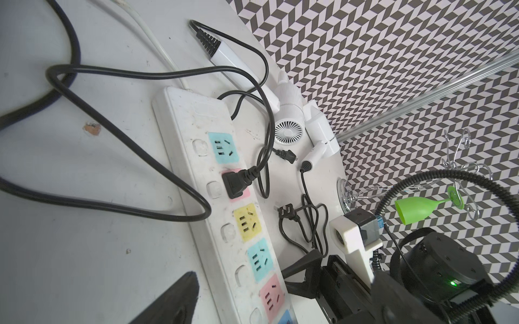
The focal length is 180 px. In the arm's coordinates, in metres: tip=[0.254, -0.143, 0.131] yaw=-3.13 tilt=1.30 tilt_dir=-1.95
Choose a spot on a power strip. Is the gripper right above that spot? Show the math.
Power strip: pixel (182, 117)
Where the gripper would land: (163, 289)
Error right in the image: about -0.046 m, ignoring height (the point only appears right of the landing spot because of the viewpoint)
Error up in the image: about 0.134 m
Image right, in the arm's axes = (cos(yaw), sin(yaw)) = (cos(-3.13), sin(-3.13)) = (-1.000, -0.012)
Image up, in the arm's axes = (-sin(yaw), cos(yaw)) = (0.012, -1.000)
Move = error right * image right + error up * image up = -0.046 * (-1.000, -0.012) + 0.134 * (0.012, -1.000) = (0.048, -0.133) m
Goal = tip + move = (0.254, -0.143) + (0.048, -0.133) = (0.302, -0.276) m
Distance to move = sqrt(0.048^2 + (-0.133)^2) = 0.141 m
Lined up (within 0.02 m)? 0.141 >= 0.02, so no
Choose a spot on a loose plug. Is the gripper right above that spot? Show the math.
Loose plug: pixel (286, 213)
Where the gripper would land: (163, 289)
Error right in the image: about 0.165 m
Error up in the image: about 0.118 m
Image right, in the arm's axes = (cos(yaw), sin(yaw)) = (cos(-3.13), sin(-3.13)) = (-1.000, -0.012)
Image up, in the arm's axes = (-sin(yaw), cos(yaw)) = (0.012, -1.000)
Move = error right * image right + error up * image up = 0.165 * (-1.000, -0.012) + 0.118 * (0.012, -1.000) = (-0.164, -0.120) m
Goal = tip + move = (0.254, -0.143) + (-0.164, -0.120) = (0.090, -0.263) m
Distance to move = sqrt((-0.164)^2 + (-0.120)^2) = 0.203 m
Lined up (within 0.02 m)? 0.203 >= 0.02, so no
